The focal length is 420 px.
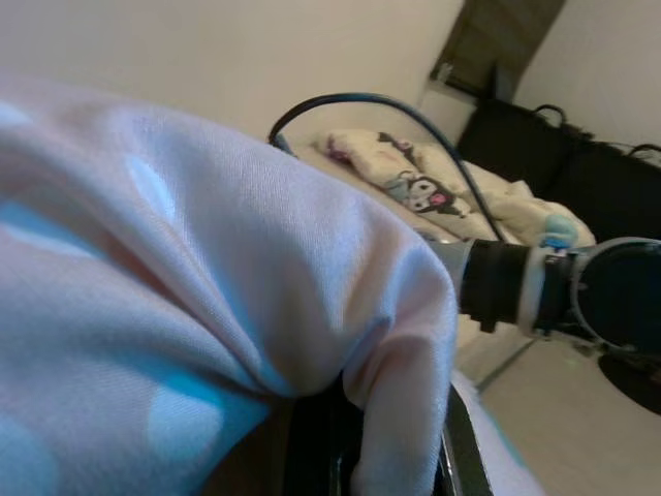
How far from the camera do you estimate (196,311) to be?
2.45 inches

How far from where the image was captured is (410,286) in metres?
0.069

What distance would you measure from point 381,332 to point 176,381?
31mm

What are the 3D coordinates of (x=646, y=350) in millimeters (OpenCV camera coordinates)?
(193, 63, 257)

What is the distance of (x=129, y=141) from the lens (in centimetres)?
6.7

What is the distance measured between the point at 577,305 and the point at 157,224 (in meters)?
0.280

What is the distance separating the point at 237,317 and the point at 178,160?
2.7 cm

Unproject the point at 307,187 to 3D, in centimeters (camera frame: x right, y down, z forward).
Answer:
(-0.4, -1.1, 7.3)

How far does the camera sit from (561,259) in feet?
0.921

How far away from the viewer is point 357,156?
1.217m

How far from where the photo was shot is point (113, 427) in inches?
2.21

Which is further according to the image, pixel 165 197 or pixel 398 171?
pixel 398 171

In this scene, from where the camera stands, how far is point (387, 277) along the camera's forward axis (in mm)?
67

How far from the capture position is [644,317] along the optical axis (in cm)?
25.5

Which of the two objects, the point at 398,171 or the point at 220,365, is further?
the point at 398,171

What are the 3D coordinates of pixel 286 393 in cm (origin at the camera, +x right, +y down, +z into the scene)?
(-0.8, 2.4, 7.0)

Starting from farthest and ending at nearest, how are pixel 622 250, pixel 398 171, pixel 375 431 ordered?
1. pixel 398 171
2. pixel 622 250
3. pixel 375 431

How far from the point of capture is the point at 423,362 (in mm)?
61

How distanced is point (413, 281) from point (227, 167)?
0.036m

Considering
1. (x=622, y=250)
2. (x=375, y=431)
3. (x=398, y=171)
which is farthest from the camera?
(x=398, y=171)

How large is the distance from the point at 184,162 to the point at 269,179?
1.4 cm

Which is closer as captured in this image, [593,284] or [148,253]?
[148,253]

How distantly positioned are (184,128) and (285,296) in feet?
0.107
